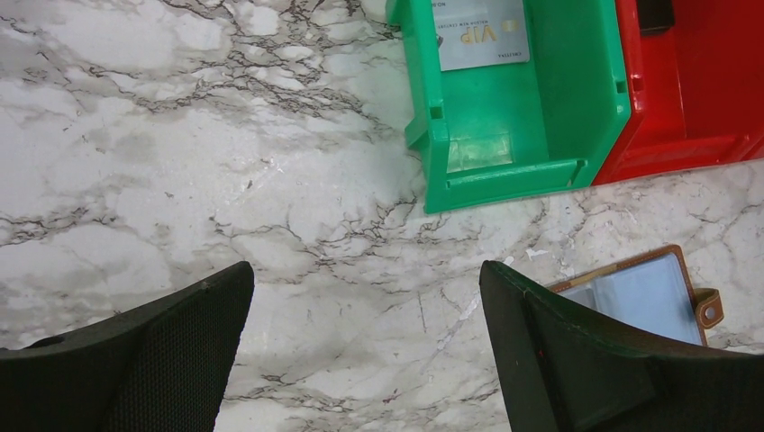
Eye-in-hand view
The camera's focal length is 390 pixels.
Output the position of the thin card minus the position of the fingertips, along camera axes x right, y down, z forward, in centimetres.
(7.8, -15.9, 13.9)

